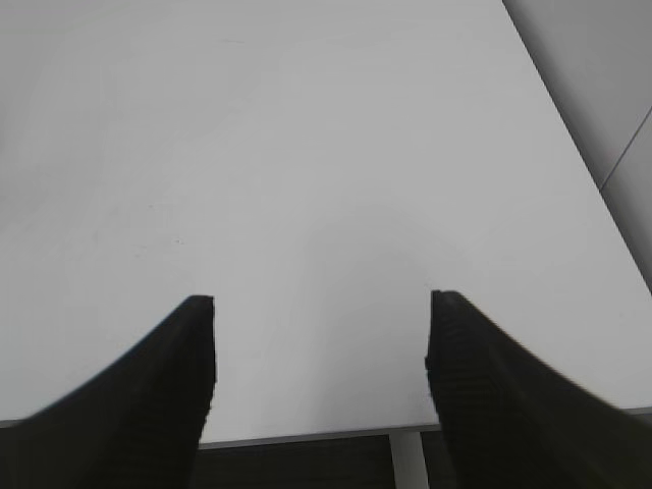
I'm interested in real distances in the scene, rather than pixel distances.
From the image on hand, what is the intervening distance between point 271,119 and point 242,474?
2.431ft

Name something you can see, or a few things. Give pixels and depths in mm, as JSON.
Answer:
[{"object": "table leg", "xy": [406, 464], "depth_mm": 923}]

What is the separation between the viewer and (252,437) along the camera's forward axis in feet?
1.066

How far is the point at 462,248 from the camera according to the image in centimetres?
40.5

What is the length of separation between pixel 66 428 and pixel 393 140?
436 mm

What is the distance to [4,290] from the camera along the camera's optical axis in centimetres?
39.6

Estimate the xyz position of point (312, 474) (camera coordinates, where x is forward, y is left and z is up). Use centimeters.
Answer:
(95.6, 3.1, -47.2)

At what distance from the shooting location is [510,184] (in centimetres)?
44.1

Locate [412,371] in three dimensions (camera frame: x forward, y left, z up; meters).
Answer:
(0.347, -0.058, -0.101)

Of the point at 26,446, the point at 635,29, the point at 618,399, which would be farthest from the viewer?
the point at 635,29

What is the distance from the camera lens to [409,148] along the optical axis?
1.549ft

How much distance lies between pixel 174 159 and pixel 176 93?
0.097m

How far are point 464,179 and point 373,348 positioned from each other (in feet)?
0.591

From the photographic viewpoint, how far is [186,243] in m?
0.416

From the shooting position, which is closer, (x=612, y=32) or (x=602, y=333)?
(x=602, y=333)

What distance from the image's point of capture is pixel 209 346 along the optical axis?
11.3 cm

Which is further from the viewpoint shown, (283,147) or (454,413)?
(283,147)

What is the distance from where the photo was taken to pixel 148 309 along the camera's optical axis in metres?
0.382
